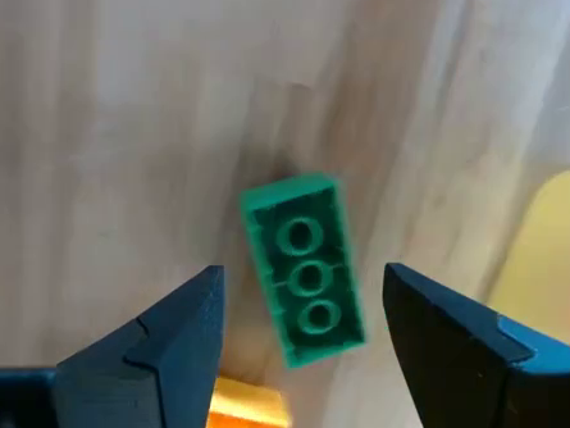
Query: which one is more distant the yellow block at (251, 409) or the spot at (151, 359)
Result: the yellow block at (251, 409)
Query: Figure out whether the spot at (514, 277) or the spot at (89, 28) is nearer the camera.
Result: the spot at (89, 28)
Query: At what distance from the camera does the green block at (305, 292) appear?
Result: 14.4 centimeters
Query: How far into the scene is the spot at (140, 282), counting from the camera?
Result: 15.3 centimeters
